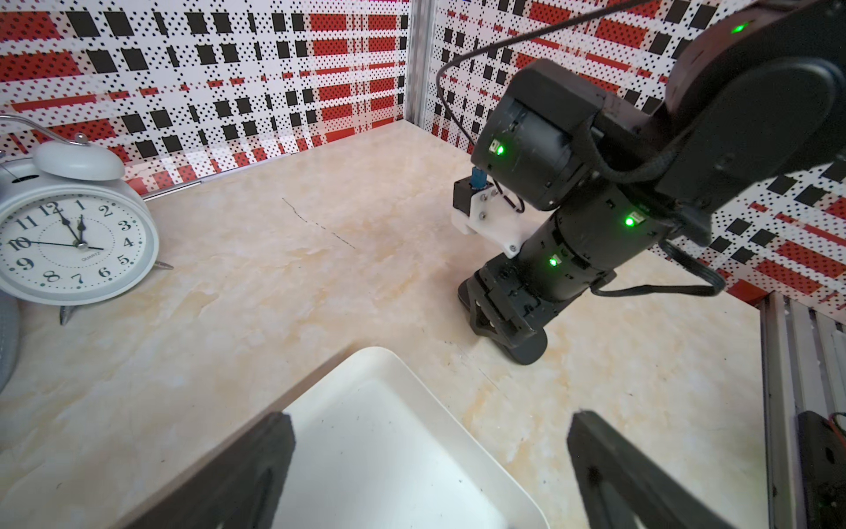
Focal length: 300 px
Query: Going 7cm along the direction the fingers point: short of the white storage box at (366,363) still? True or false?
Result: True.
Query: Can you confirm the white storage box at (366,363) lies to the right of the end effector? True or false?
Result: False.
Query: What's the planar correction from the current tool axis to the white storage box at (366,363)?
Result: Left 5.3cm / down 10.8cm.
